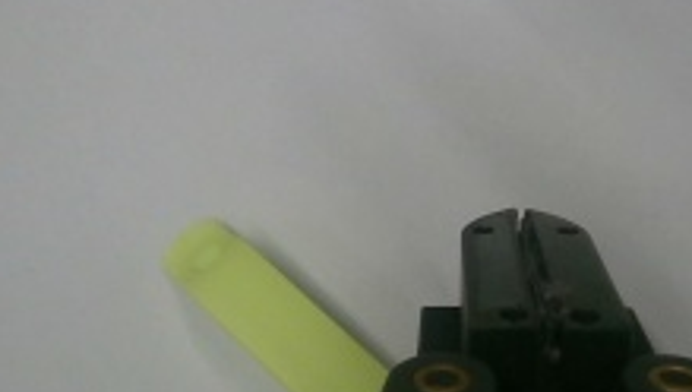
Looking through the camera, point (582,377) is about 0.069 meters away.
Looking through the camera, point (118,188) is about 0.143 meters away.
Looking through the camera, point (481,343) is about 0.072 meters away.
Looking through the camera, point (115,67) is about 0.158 meters away.
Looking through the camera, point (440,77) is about 0.145 meters away.
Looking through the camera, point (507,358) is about 0.071 meters away.
